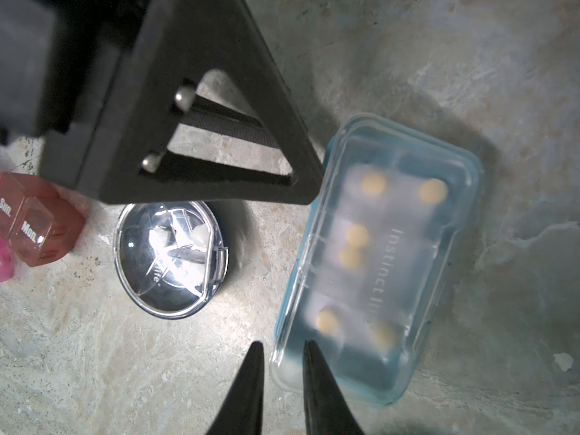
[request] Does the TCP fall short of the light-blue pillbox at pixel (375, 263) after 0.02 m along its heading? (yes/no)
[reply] Yes.
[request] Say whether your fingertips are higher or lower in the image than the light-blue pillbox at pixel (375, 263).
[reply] Lower.
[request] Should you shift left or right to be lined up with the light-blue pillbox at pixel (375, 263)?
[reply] right
